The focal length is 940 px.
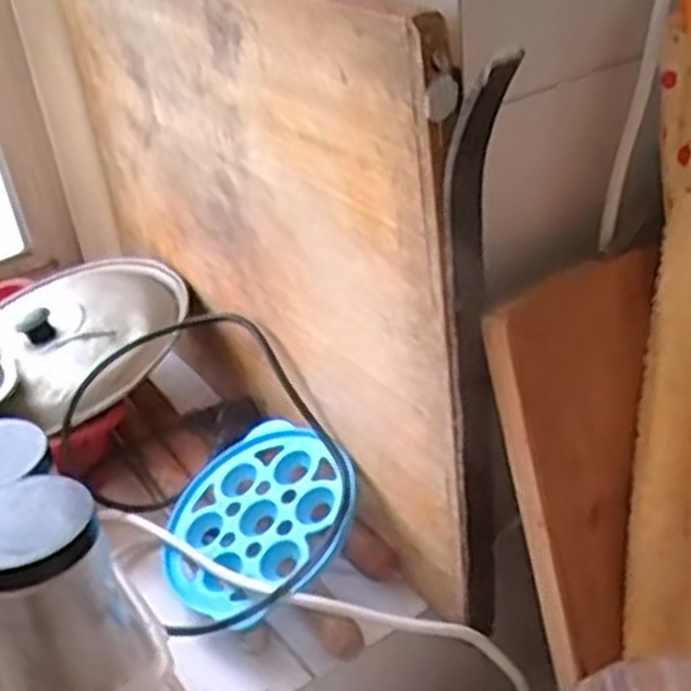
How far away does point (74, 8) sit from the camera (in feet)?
2.660

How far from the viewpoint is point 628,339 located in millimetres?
533

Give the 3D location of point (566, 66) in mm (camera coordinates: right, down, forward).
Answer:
(122, -154, 525)

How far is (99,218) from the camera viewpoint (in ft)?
3.240

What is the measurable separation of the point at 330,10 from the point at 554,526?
0.298 m

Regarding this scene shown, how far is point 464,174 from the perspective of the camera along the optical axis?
44.5 cm

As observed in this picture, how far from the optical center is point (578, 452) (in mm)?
525

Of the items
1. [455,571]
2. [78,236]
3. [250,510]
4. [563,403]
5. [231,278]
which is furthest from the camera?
[78,236]

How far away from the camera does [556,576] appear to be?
0.530 m

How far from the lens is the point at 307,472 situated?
66.6 centimetres

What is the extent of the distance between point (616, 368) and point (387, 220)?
156 mm

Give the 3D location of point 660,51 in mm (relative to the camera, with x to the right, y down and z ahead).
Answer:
(168, -156, 505)

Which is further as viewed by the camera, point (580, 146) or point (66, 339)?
point (66, 339)

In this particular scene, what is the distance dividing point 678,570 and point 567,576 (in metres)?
0.069

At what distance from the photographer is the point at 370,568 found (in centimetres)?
65.8

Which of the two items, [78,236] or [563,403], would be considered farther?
[78,236]

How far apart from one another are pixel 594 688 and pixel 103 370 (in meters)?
0.452

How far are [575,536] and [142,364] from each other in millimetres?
377

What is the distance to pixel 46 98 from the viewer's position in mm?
912

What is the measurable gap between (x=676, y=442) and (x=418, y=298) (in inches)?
6.58

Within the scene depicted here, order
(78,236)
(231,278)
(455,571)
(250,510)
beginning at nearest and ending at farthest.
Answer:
(455,571)
(250,510)
(231,278)
(78,236)

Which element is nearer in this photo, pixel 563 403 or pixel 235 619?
pixel 563 403

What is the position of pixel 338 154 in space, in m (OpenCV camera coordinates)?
(-0.004, -0.105, 0.520)
